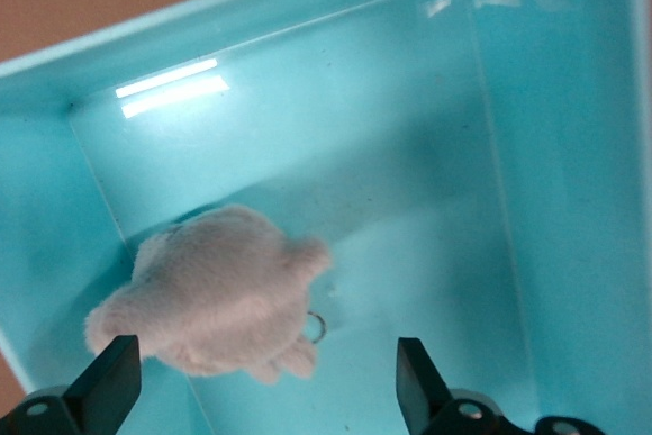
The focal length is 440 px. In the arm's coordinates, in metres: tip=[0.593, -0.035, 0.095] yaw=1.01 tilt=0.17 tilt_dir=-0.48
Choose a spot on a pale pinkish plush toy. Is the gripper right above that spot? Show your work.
Pale pinkish plush toy: pixel (218, 293)
Spot straight below the gripper: (271, 318)
Offset right in the picture ≈ -0.021 m
Offset up in the picture ≈ 0.018 m
Picture right, in the arm's axes = (cos(yaw), sin(yaw)) = (cos(1.01), sin(1.01)) = (0.532, 0.847)
Picture up, in the arm's axes = (-sin(yaw), cos(yaw)) = (-0.847, 0.532)
Move = offset right × picture right + offset up × picture up = -0.021 × (0.532, 0.847) + 0.018 × (-0.847, 0.532) = (-0.026, -0.008) m
Goal = tip + move = (0.593, -0.035) + (-0.026, -0.008) = (0.567, -0.043) m
Distance to move = √((-0.026)² + (-0.008)²) = 0.027 m
Lined up (within 0.02 m)? 0.027 ≥ 0.02, so no
